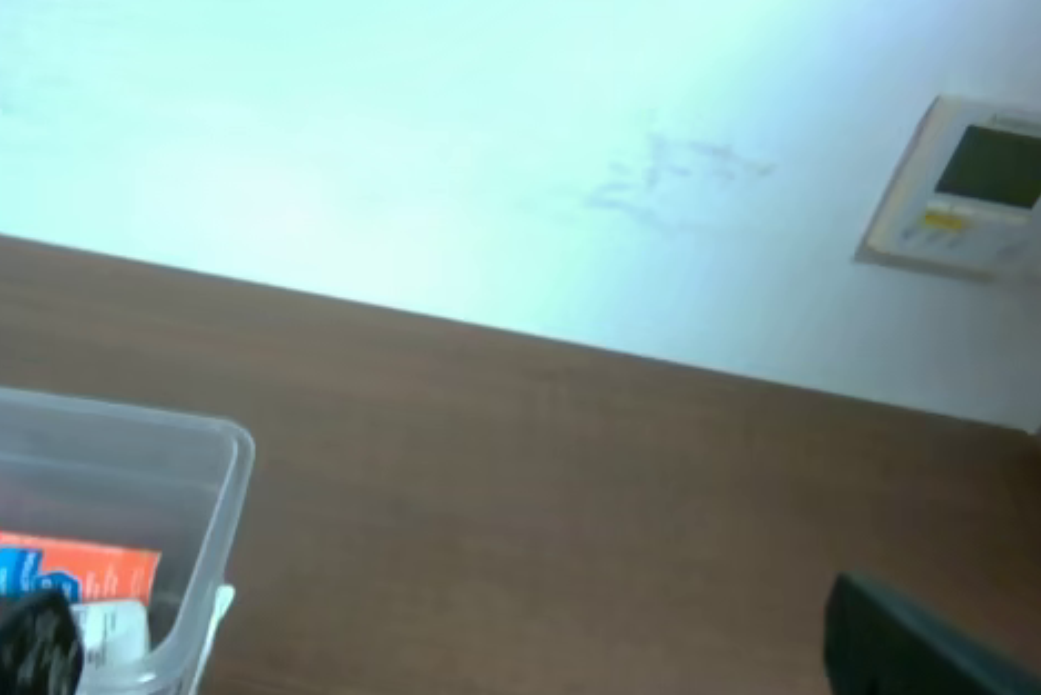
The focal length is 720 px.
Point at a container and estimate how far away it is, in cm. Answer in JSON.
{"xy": [21, 462], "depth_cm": 32.1}
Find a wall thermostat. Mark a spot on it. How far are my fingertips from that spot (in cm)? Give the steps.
Where the fingertips would meet: pixel (420, 628), depth ≈ 9.5 cm
Wall thermostat: pixel (988, 180), depth ≈ 54.6 cm
Ahead = object depth − fingertip depth = 54.6 − 9.5 = 45.1 cm
Right of the fingertips ≈ 43.4 cm
Down from the fingertips ≈ -17.5 cm
Total distance = √(ahead² + right² + down²) = √(45.1² + 43.4² + (-17.5)²) = 65.0 cm
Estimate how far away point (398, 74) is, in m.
0.558
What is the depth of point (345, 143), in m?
0.588
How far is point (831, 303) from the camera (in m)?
0.614
